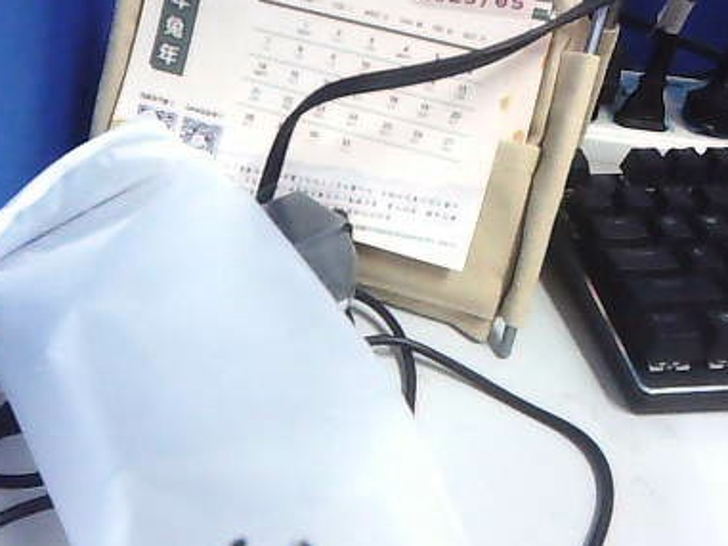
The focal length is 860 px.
How far is the white bag near x=205, y=398 from me, looking through this camera?
234 millimetres

Depth-wise, the spot at x=184, y=344 or the spot at x=482, y=126: which comes first?
the spot at x=184, y=344

Estimate depth: the spot at x=102, y=258.
283 millimetres

what depth is the spot at x=507, y=428 at
315 millimetres

Find the depth of the spot at x=681, y=315.
325 millimetres

Depth reading at the spot at x=516, y=377?
337 millimetres

Could you estimate how far the spot at x=21, y=186 is from the camera?
334 millimetres

